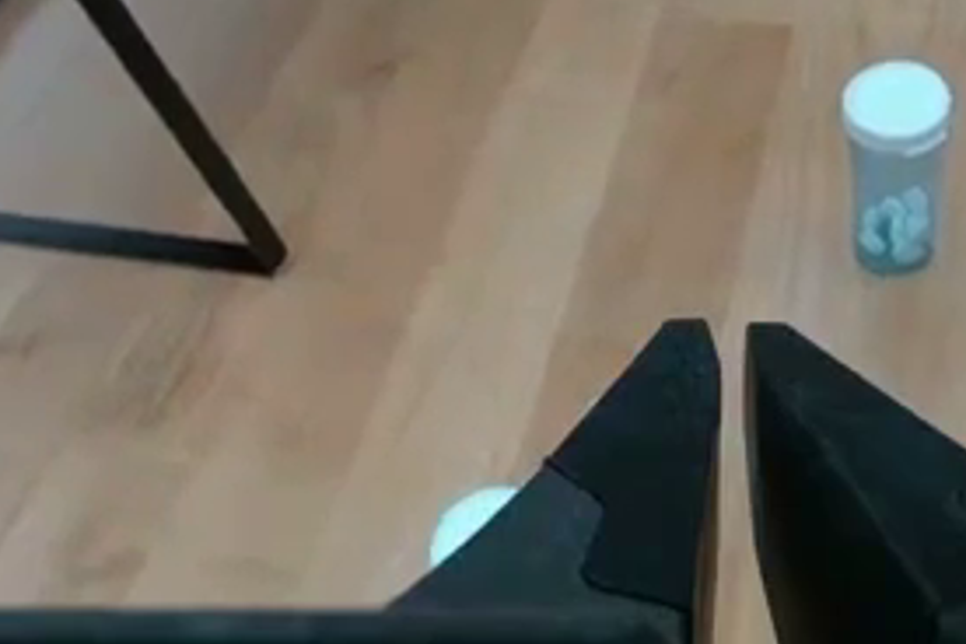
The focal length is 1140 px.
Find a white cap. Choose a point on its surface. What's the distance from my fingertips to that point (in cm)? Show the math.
Where the fingertips would meet: pixel (718, 379), depth: about 11.0 cm
White cap: pixel (897, 99), depth: about 28.3 cm
Forward = object depth - fingertip depth = 28.3 - 11.0 = 17.3 cm
Right of the fingertips: about 6.1 cm
Down from the fingertips: about -3.9 cm
Total distance = sqrt(forward^2 + right^2 + down^2) = sqrt(17.3^2 + 6.1^2 + (-3.9)^2) = 18.8 cm
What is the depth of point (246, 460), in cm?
32.0
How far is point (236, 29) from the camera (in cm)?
44.9
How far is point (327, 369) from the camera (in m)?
0.335
